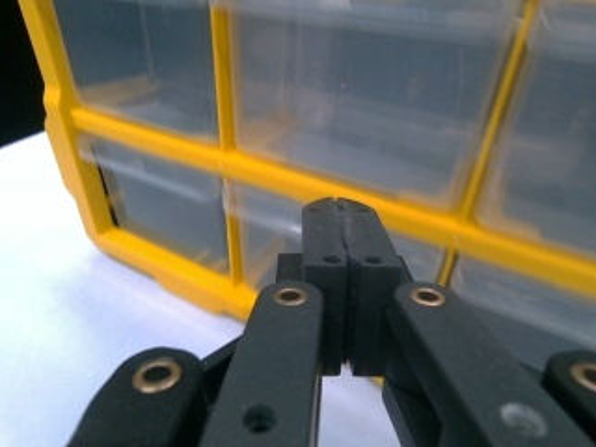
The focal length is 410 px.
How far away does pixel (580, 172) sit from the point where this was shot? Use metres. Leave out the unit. 0.137
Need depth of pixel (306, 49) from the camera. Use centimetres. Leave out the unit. 16.5
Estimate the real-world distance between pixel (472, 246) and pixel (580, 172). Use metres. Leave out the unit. 0.047
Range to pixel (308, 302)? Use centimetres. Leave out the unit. 7.3
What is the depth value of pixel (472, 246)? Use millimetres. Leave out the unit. 165
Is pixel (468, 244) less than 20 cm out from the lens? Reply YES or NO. YES.
